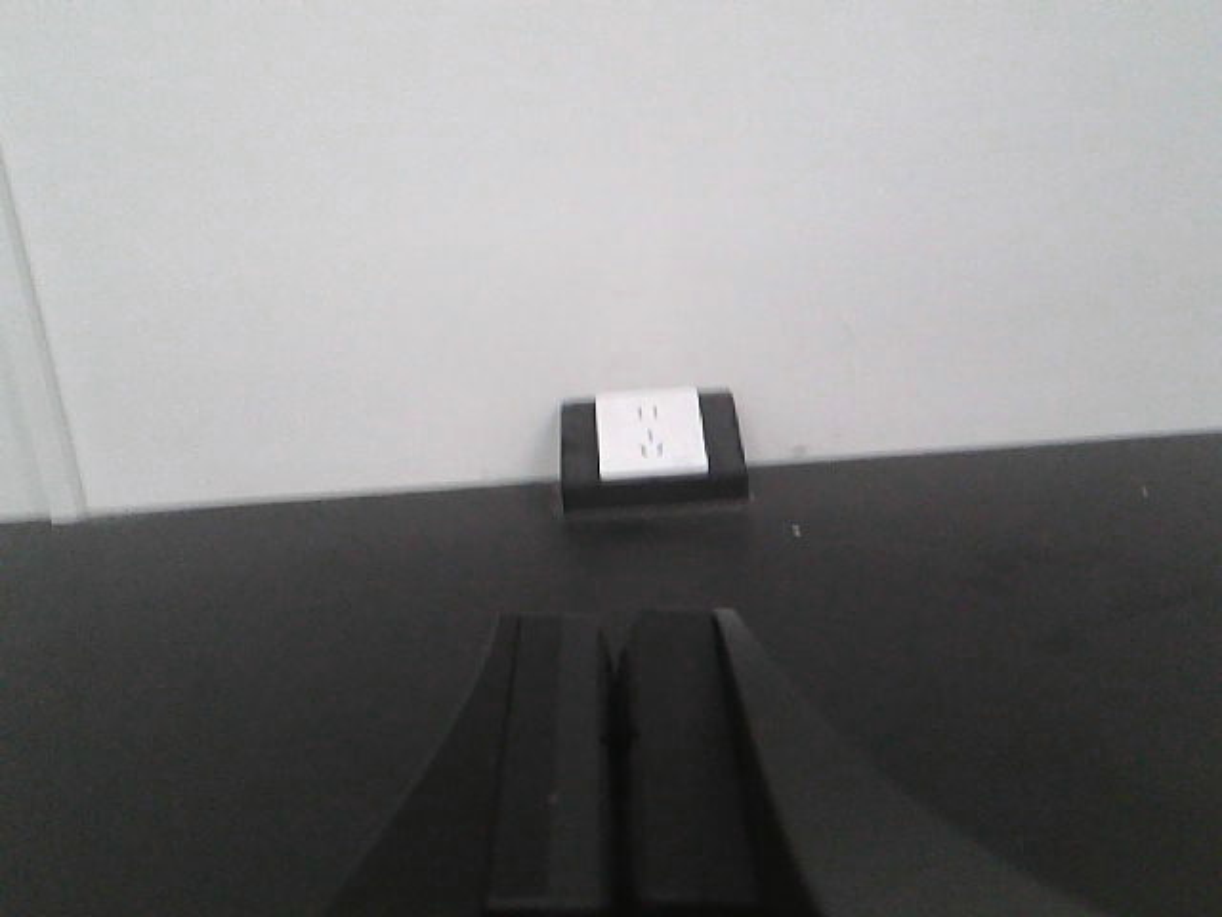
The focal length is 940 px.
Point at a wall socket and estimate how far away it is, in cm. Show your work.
Location: (652, 428)
Edges: (598, 438), (703, 430)
Span in pixels = √((703 − 598)² + (438 − 430)²) = 105 px
True span ≈ 8.3 cm
Depth = focal length × true span / span in pixels = 940 × 8.3 / 105 = 74.3 cm
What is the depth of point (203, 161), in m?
0.75
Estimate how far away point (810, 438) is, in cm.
82.0
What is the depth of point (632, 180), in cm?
75.8
